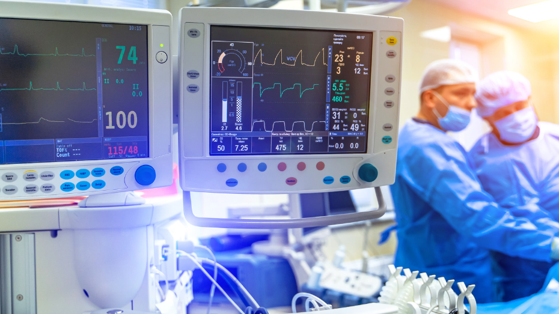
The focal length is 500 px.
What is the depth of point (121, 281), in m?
0.986
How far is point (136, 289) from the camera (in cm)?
101.0
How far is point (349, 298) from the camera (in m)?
1.752
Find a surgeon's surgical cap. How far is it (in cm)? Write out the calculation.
Position in the image: (446, 74)
Endpoints: (421, 78), (476, 70)
Apparent size = sqrt((476 - 421)**2 + (78 - 70)**2) = 56 px
Actual size ~ 17.6 cm
Depth = focal length * actual size / apparent size = 500 * 17.6 / 56 = 157.1 cm
